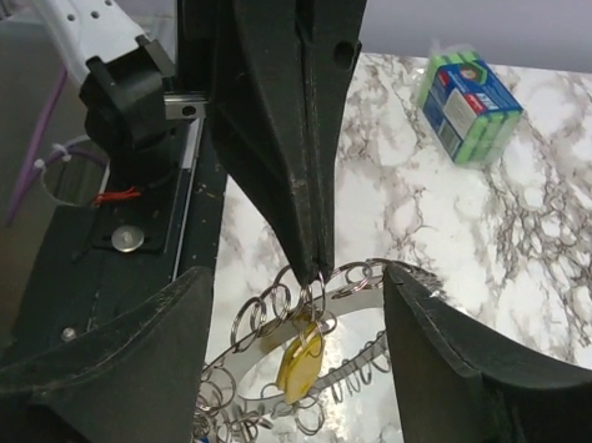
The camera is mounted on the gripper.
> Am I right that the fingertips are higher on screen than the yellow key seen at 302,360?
Yes
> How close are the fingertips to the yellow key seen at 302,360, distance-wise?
About 5.4 centimetres
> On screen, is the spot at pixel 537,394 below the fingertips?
Yes
